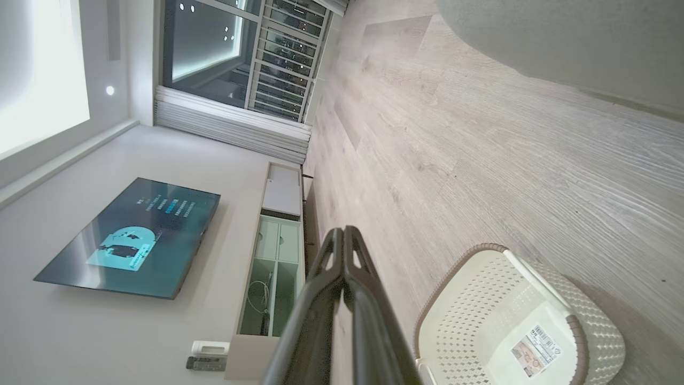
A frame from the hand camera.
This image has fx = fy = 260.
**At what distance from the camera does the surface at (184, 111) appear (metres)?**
Approx. 3.643 metres

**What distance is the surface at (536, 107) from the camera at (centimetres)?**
Approx. 56.3 centimetres

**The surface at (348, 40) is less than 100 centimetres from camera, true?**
No

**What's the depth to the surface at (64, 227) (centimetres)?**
Approx. 179.7 centimetres

